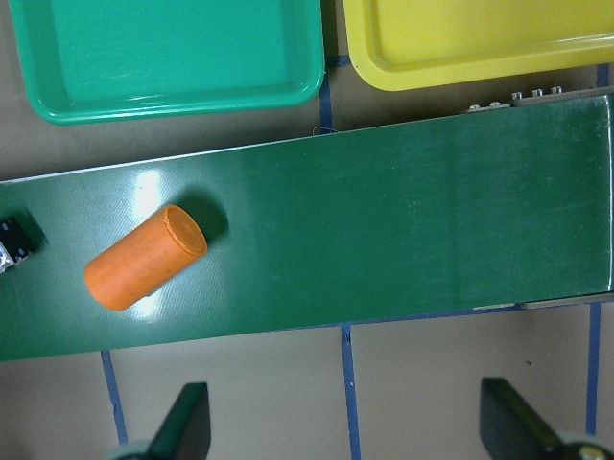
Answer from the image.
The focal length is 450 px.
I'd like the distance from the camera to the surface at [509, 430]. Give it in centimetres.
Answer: 12.4
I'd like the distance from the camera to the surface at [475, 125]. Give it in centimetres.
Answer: 32.3
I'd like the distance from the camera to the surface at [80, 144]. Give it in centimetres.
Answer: 40.6
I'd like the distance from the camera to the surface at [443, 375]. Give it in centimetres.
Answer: 43.9
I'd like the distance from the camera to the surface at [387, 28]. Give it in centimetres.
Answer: 37.4
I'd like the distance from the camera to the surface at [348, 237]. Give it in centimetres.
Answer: 34.4
